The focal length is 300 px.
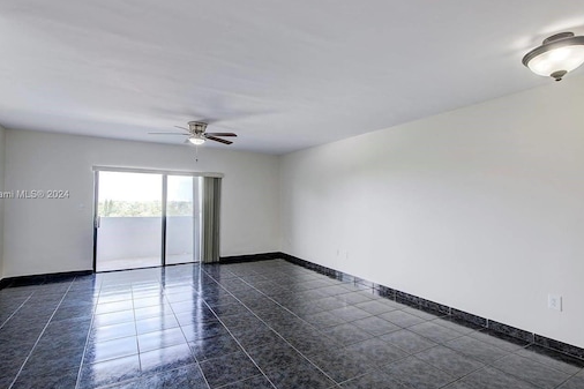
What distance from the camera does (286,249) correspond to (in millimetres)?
6969

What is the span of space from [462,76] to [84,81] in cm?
352

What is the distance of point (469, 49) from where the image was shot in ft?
7.30

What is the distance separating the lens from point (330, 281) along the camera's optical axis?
521 centimetres

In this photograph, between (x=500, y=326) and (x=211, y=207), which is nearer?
(x=500, y=326)

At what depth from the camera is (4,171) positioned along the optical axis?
15.5ft

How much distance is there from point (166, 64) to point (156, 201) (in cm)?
418

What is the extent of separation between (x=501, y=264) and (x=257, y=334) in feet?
8.75

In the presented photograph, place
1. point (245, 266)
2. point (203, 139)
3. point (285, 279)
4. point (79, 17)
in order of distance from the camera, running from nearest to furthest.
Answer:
point (79, 17) < point (203, 139) < point (285, 279) < point (245, 266)

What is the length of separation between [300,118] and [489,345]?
329cm

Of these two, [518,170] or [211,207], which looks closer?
[518,170]

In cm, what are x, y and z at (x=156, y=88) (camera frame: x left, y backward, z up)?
(137, -302, 107)

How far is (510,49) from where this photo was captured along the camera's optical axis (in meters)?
2.23

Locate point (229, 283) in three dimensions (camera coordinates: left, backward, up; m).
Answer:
(1.04, -4.96, -1.47)

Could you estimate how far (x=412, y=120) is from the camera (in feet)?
13.6

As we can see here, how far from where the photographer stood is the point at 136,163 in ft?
18.7

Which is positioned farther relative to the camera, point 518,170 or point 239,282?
point 239,282

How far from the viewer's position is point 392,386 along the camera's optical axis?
2258 millimetres

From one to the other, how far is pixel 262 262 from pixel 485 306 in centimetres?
432

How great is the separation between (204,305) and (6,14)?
3352mm

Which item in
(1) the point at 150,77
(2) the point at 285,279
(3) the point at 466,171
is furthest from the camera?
(2) the point at 285,279

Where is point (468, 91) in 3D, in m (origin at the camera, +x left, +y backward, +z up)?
(-1.79, -3.07, 1.05)

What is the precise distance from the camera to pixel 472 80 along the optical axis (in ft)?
9.13
